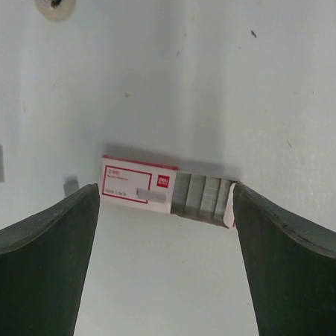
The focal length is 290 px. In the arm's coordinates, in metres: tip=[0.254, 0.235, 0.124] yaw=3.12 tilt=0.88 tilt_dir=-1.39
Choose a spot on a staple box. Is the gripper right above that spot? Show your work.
Staple box: at (138, 184)
Where the gripper would land: (194, 175)
Offset right in the image ≈ -0.046 m
Offset up in the image ≈ -0.008 m
Image right, in the arm's axes = (cos(yaw), sin(yaw)) = (cos(3.12), sin(3.12)) = (-1.000, 0.022)
Image up, in the arm's axes = (-sin(yaw), cos(yaw)) = (-0.022, -1.000)
Move = offset right * image right + offset up * image up = -0.046 * (-1.000, 0.022) + (-0.008) * (-0.022, -1.000) = (0.046, 0.007) m
Goal = tip + move = (0.254, 0.235) + (0.046, 0.007) = (0.300, 0.242) m
Distance to move = sqrt(0.046^2 + 0.007^2) = 0.047 m
Lined up (within 0.02 m)? 0.047 >= 0.02, so no
